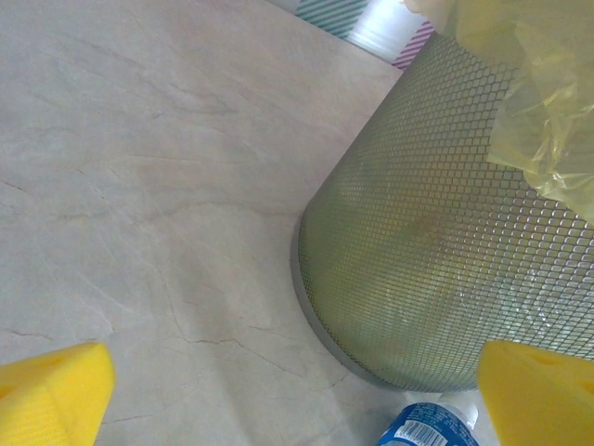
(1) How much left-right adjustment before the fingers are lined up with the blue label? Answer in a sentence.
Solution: With respect to the gripper tips, the lateral displacement of the blue label is 8.9cm to the right.
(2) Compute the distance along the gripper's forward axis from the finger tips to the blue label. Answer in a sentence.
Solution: In the gripper's forward direction, the gap from the tips to the blue label measures 9.2cm.
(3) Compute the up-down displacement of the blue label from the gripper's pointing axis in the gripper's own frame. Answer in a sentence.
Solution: The vertical component of the blue label's offset from the gripper axis, in the wrist image, is 15.7cm down.
